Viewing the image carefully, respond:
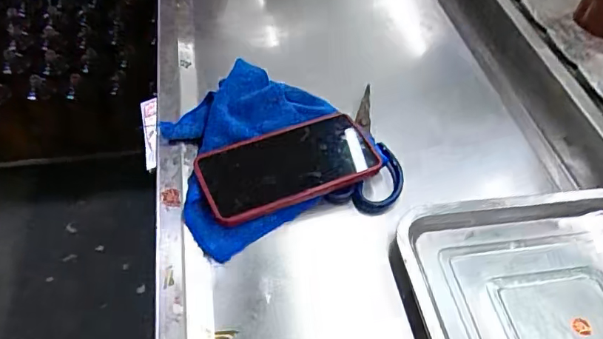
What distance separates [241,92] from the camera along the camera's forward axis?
0.498 meters

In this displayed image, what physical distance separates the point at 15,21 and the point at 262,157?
1.028 m

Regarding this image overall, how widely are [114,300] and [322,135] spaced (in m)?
0.846

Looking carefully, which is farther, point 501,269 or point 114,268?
point 114,268

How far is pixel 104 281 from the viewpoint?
44.41 inches

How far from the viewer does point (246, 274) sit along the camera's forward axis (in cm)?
40.2

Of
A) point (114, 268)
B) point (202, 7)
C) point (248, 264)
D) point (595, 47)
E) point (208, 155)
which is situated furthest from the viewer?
point (114, 268)

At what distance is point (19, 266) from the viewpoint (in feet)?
3.655

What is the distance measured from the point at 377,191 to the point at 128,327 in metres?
0.839

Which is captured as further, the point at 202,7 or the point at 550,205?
the point at 202,7

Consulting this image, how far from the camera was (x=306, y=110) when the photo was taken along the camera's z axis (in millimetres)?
511

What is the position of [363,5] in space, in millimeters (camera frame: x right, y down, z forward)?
(152, -401, 1183)

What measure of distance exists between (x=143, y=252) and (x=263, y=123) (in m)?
0.787

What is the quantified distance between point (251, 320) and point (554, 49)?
21.67 inches

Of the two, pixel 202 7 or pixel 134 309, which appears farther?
pixel 134 309

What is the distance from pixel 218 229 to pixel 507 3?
579 mm

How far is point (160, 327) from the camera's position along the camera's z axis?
0.360 metres

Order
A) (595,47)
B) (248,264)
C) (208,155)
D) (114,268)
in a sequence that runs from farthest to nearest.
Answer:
(114,268) → (595,47) → (208,155) → (248,264)

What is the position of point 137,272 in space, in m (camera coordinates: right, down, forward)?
(-0.389, 0.246, 1.136)

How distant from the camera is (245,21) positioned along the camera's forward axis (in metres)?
1.245

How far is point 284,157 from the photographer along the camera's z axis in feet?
1.507

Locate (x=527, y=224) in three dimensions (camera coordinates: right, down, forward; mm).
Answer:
(215, 52, 466)

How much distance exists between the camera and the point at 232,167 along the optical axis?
0.449m
